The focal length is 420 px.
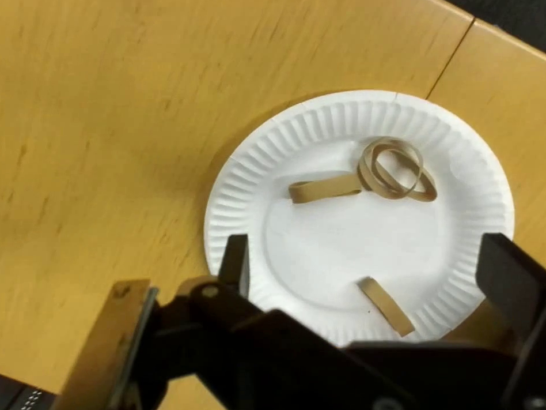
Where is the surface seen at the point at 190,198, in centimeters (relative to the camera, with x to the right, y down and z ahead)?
(-6.2, -0.5, 32.3)

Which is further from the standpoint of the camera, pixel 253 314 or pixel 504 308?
pixel 504 308

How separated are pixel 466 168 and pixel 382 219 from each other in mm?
69

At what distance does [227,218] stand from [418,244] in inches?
5.81

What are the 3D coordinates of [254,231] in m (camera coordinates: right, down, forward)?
(-0.014, 0.021, 0.327)

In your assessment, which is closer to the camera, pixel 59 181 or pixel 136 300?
pixel 136 300

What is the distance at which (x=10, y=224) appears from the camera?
34.7 centimetres

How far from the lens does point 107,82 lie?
293mm

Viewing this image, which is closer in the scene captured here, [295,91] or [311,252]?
[295,91]

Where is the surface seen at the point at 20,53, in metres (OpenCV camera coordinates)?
(-0.169, -0.101, 0.291)

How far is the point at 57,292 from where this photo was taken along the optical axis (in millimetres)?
371

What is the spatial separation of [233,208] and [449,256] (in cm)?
16.9

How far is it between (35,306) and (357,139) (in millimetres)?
311

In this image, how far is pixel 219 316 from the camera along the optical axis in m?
0.102

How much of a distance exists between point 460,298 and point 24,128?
351mm

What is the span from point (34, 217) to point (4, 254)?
0.160 ft

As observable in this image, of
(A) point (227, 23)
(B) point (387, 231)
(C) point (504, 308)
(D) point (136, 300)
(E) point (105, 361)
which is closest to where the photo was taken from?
(E) point (105, 361)

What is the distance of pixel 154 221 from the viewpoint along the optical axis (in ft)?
1.096

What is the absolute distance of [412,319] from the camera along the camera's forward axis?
0.343 m

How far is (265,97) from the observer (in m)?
0.286

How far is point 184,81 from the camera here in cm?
28.7

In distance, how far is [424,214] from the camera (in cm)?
30.9

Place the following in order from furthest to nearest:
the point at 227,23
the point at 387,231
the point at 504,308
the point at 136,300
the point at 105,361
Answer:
the point at 387,231 > the point at 227,23 > the point at 504,308 > the point at 136,300 > the point at 105,361
